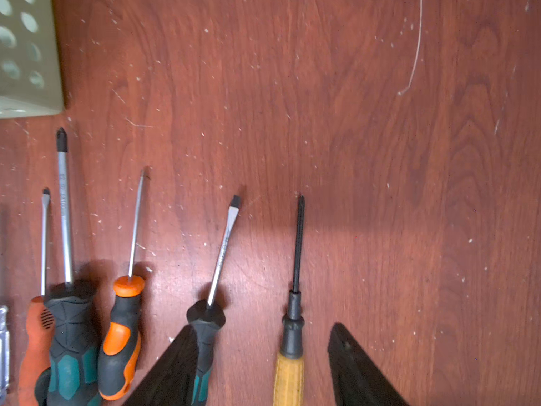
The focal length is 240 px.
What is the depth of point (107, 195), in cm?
17.3
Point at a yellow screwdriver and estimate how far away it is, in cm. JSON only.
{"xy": [287, 403], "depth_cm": 17.4}
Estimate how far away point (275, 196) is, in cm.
17.4
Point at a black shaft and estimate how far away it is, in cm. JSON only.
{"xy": [302, 199], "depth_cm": 17.1}
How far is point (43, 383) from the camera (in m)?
0.17
